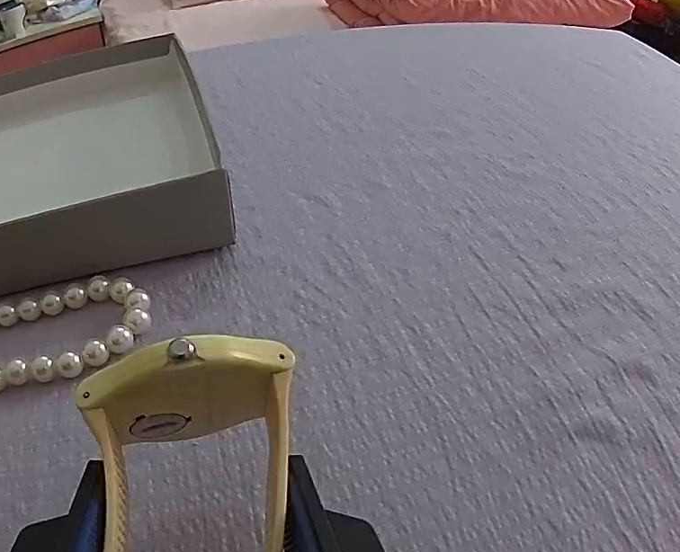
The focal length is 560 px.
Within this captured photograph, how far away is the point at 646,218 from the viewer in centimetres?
25.0

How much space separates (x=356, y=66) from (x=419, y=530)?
1.053 feet

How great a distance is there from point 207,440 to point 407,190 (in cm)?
15.0

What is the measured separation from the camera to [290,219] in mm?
234

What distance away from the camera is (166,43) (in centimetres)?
34.2

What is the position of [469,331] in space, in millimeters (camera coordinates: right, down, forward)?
(45, 18, 189)

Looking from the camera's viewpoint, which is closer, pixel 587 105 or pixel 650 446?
pixel 650 446

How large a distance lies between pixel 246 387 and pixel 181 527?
4.8cm

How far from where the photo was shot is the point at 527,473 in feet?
0.489

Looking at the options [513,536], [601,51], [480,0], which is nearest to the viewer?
[513,536]

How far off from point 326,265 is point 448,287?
0.047 metres

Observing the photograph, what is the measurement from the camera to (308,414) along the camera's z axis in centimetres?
16.2

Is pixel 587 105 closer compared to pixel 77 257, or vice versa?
pixel 77 257

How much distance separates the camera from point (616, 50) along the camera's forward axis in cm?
47.2

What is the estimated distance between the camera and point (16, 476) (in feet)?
0.449

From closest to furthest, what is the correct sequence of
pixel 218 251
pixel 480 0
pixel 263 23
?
pixel 218 251, pixel 480 0, pixel 263 23

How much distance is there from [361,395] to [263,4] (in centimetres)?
164.6

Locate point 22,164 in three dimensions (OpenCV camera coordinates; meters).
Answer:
(-0.175, -0.068, 0.274)

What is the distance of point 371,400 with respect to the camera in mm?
167

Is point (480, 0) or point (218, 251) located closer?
point (218, 251)

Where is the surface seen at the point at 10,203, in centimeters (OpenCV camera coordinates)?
(-16.4, -4.1, 24.4)

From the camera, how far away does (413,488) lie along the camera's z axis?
145mm

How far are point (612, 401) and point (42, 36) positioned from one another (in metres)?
1.950
